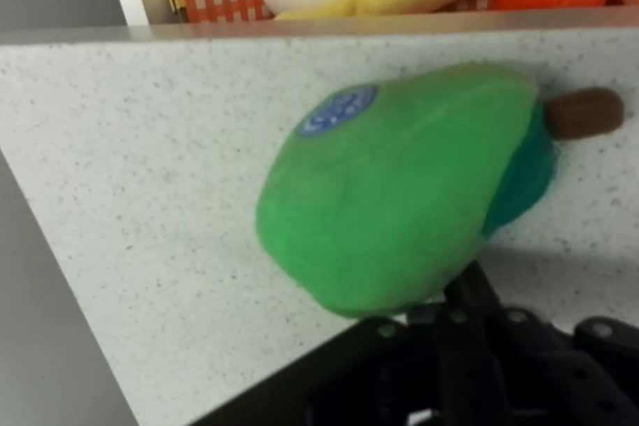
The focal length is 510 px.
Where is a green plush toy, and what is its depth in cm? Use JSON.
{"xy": [412, 167], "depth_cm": 12.6}
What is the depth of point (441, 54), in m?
0.15
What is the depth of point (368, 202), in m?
0.13
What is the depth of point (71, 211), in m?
0.24
